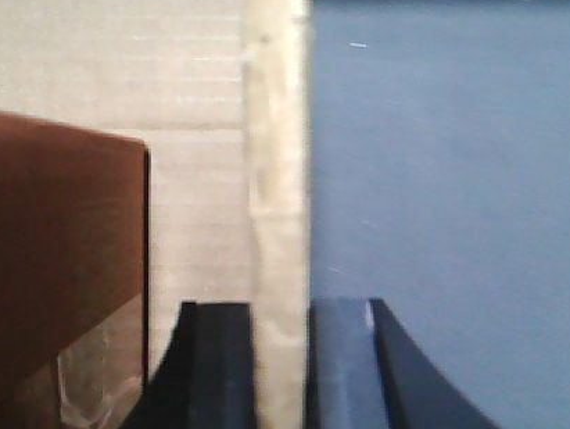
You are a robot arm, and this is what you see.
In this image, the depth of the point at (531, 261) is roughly 54 cm.
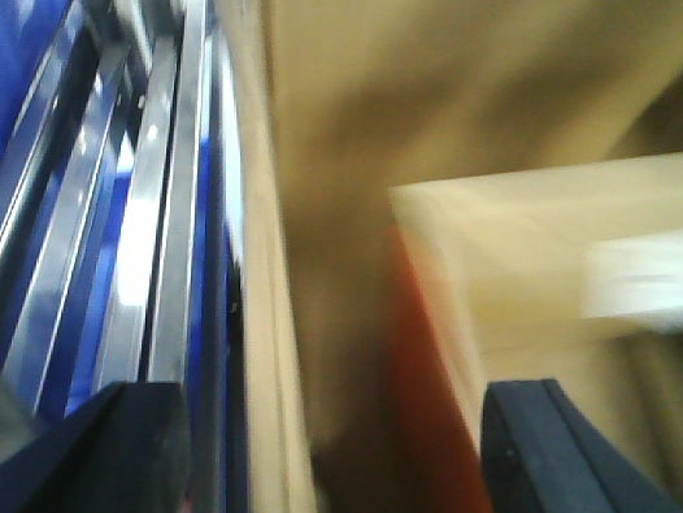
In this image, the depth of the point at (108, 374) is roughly 43 cm.
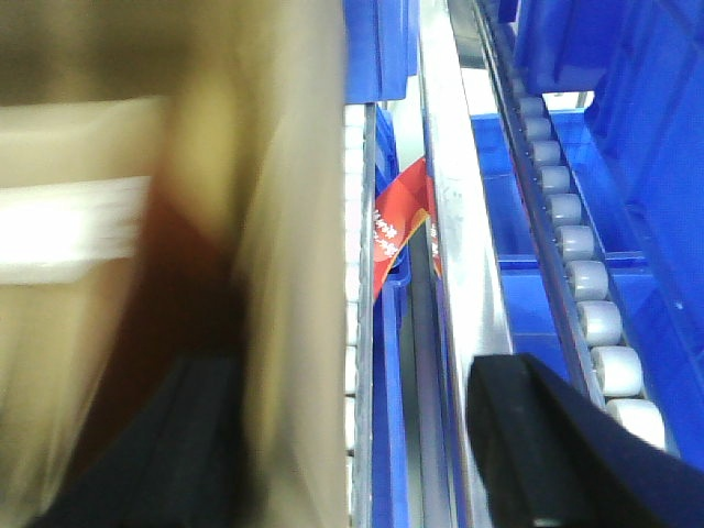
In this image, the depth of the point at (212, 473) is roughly 8 cm.
